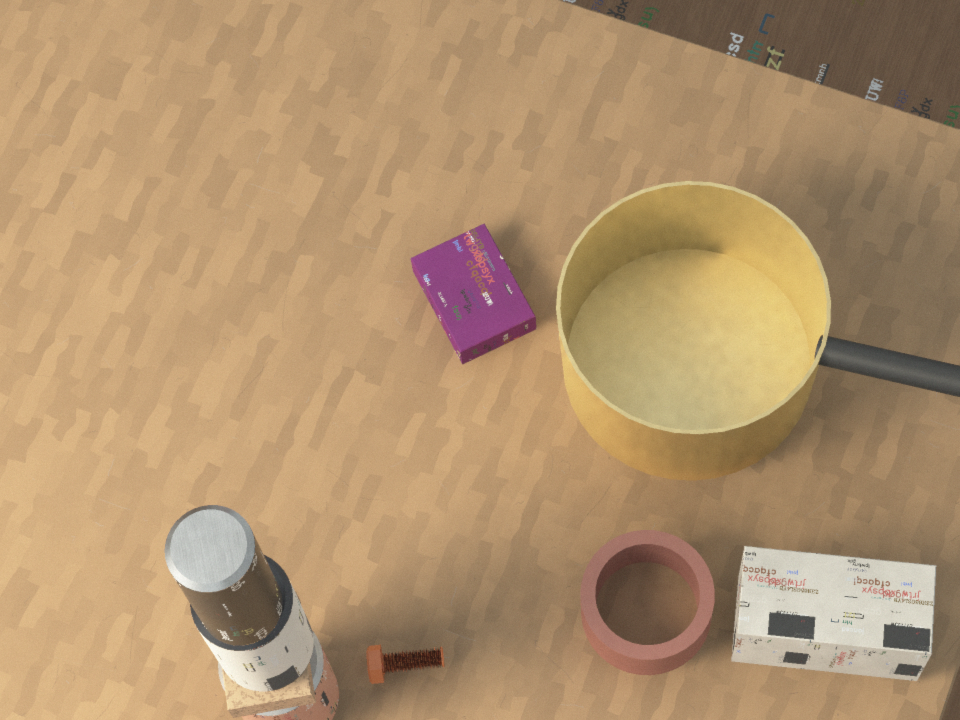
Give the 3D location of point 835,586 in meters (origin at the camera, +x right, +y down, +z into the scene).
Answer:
(0.252, 0.160, 1.632)

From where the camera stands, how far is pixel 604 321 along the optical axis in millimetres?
1799

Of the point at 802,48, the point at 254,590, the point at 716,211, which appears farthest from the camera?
the point at 802,48

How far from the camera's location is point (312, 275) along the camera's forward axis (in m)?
1.83

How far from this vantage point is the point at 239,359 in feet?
5.93

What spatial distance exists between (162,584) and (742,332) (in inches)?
19.13

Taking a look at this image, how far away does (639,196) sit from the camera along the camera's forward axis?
5.635ft

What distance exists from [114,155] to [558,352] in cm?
40.2

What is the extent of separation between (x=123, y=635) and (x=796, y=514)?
20.26 inches

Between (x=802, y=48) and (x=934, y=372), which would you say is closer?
(x=934, y=372)

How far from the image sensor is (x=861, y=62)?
286.4 cm

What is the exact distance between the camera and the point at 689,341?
1.79 meters

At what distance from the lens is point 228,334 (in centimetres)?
181.5

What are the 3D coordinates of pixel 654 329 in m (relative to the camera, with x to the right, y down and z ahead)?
(0.136, -0.024, 1.795)

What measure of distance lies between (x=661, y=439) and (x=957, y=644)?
0.883ft

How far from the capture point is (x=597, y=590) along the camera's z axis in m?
1.71

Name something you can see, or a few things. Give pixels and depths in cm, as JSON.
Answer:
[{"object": "can", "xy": [224, 574], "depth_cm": 133.4}, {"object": "pot", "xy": [703, 331], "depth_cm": 179.2}]

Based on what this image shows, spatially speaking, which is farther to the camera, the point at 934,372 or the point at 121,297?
the point at 121,297
